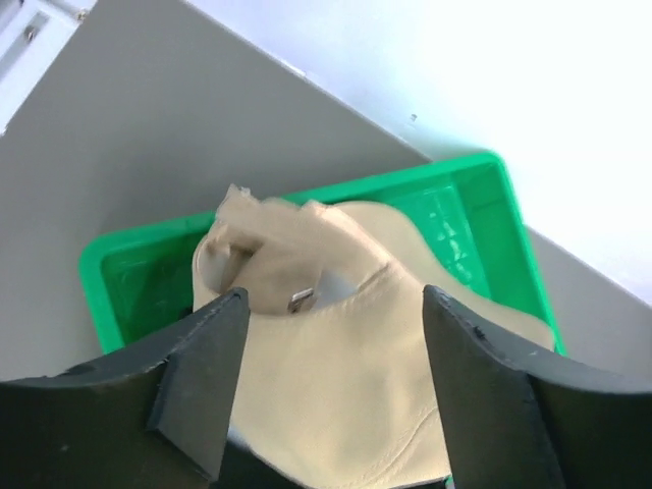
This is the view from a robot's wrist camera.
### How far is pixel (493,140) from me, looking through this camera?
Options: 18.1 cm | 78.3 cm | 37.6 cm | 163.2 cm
37.6 cm

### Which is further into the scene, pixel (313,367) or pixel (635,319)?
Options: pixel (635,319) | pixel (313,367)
pixel (635,319)

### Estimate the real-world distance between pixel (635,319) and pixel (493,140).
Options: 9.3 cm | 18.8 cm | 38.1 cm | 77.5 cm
38.1 cm

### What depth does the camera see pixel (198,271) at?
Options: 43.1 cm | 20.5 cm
20.5 cm

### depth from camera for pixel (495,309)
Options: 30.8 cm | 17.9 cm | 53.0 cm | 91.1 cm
30.8 cm

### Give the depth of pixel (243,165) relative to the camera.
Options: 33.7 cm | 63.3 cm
33.7 cm

